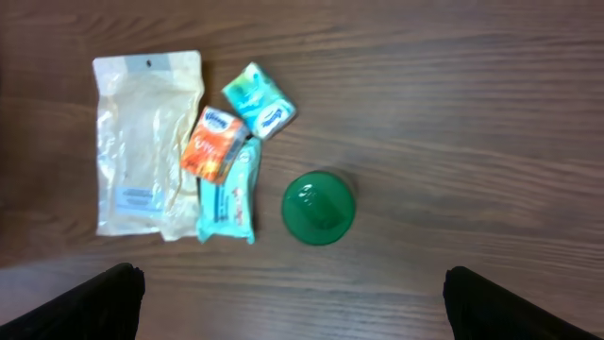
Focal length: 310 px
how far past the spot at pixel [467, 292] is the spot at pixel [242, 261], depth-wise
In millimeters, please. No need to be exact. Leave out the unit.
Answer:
297
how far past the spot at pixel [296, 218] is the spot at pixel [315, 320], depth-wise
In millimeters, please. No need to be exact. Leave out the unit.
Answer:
89
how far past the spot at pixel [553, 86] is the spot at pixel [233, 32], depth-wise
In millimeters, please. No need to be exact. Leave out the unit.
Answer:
70
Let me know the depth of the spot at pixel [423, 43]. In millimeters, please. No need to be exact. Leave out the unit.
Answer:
327
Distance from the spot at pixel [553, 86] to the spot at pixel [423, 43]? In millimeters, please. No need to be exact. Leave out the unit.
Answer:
134
